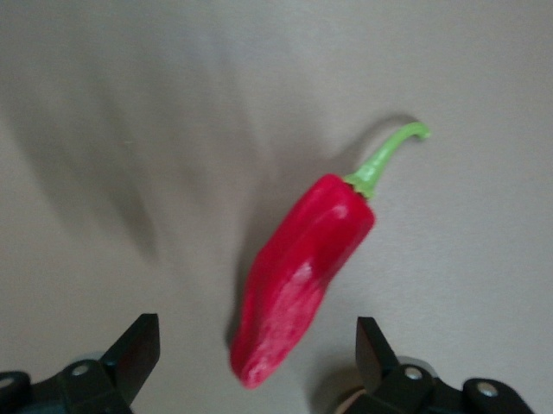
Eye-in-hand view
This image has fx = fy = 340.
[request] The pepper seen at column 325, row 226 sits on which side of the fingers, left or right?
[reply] Right
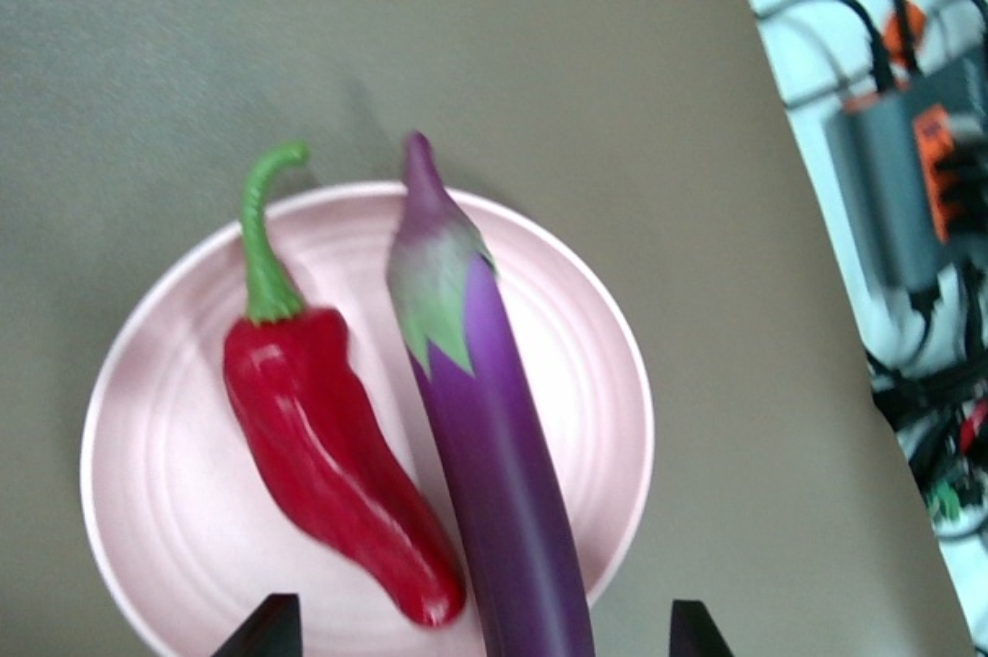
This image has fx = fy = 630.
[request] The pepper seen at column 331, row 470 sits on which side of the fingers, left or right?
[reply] Left
